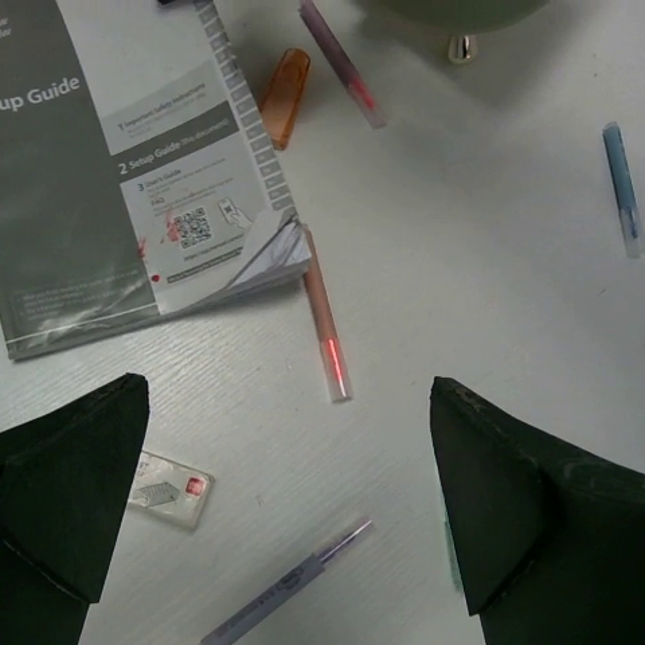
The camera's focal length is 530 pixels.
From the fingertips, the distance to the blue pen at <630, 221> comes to 40 centimetres.
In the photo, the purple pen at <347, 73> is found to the right of the gripper.
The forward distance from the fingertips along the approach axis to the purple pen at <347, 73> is 33 centimetres.
